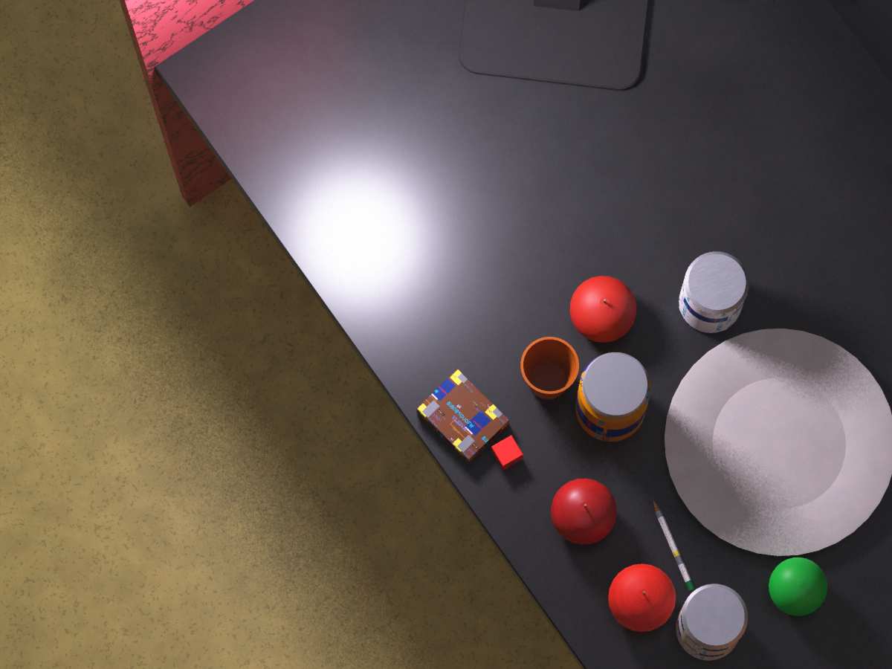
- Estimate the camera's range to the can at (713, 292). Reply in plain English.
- Depth: 3.71 meters.
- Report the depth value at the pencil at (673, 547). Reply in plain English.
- That's 3.75 meters.
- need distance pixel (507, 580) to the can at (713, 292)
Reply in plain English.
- The distance is about 0.81 meters.
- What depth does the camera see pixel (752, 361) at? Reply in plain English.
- I'd estimate 3.80 meters.
